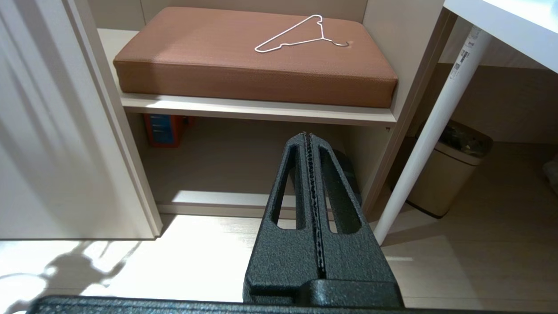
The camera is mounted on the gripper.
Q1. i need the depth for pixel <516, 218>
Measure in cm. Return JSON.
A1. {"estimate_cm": 103.3}

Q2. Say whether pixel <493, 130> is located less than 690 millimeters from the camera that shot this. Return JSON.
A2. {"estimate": false}

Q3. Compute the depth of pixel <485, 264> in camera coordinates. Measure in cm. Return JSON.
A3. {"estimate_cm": 89.7}

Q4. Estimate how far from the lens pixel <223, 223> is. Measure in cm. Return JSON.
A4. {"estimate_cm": 94.9}

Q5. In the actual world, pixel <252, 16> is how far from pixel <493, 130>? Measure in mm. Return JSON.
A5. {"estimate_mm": 1252}

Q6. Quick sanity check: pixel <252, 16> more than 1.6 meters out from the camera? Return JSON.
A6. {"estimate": false}

